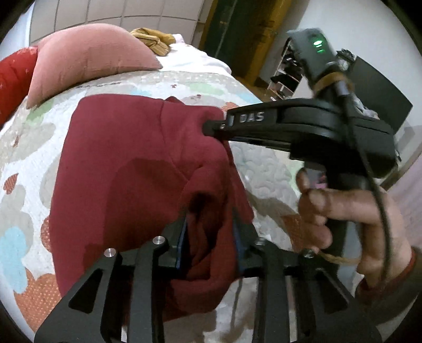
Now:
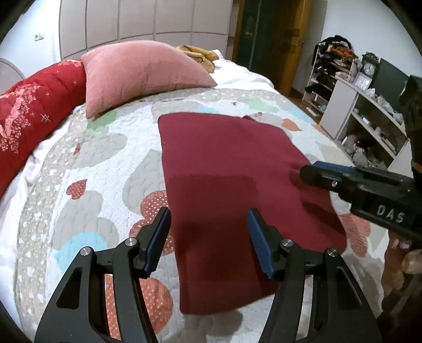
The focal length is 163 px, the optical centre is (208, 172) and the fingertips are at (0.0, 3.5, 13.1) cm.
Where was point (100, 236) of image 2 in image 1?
[22, 231]
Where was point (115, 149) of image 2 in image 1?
[43, 140]
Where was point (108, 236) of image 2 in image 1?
[26, 231]
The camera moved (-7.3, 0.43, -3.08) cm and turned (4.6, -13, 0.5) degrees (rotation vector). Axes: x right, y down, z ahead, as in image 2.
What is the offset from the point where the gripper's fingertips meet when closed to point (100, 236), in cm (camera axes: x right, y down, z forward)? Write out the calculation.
In image 1: (22, 231)
Lens distortion: too large to triangulate
Depth by eye ≈ 15.6 cm
Right of the camera ≈ -13.2 cm
Down from the camera ≈ 7.8 cm
From the fingertips = (right, down, depth) − fingertips = (-13.2, 7.8, 15.6) − (0.0, 3.5, 13.1) = (-13.2, 4.3, 2.5) cm
Would the fingertips close on that exact spot? no
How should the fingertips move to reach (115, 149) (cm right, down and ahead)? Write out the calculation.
In image 1: (43, 140)
Lens distortion: too large to triangulate
Depth by eye ≈ 26.3 cm
Right of the camera ≈ -17.2 cm
Down from the camera ≈ -4.2 cm
From the fingertips = (right, down, depth) − fingertips = (-17.2, -4.2, 26.3) − (0.0, 3.5, 13.1) = (-17.2, -7.7, 13.2) cm
Would the fingertips close on that exact spot? no
